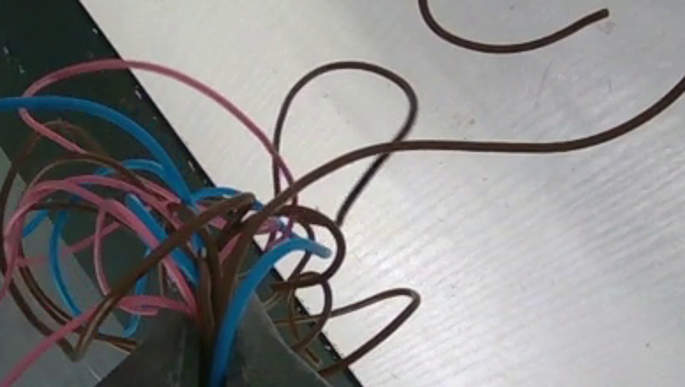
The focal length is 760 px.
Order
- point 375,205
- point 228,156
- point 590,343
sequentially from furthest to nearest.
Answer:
1. point 228,156
2. point 375,205
3. point 590,343

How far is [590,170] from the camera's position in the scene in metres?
0.254

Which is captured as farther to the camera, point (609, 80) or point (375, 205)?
point (375, 205)

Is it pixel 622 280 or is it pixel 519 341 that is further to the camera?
pixel 519 341

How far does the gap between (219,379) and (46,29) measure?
1.129ft

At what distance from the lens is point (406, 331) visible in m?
0.317

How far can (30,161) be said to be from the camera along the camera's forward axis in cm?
43.5

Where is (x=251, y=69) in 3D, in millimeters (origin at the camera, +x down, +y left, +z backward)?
(-52, 39, -318)

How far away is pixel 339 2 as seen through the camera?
284 millimetres

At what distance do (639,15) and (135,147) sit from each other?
0.239 m

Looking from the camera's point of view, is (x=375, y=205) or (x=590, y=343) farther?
(x=375, y=205)

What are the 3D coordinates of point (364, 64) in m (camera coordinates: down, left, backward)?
(-0.048, -0.007, -0.287)

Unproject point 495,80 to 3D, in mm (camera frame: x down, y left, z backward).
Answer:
(-37, -49, -262)

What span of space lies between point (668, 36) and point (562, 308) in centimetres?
9.7

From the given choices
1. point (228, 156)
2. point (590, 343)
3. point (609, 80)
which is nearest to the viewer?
point (609, 80)

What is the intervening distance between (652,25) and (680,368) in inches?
4.28

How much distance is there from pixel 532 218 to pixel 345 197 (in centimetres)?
7.6

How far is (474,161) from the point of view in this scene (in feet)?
0.905

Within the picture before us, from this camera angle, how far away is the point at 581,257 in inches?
10.48

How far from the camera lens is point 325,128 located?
30.6 cm

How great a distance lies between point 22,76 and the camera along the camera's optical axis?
1.359ft

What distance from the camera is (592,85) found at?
24.5 centimetres

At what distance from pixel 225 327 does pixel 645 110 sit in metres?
0.172
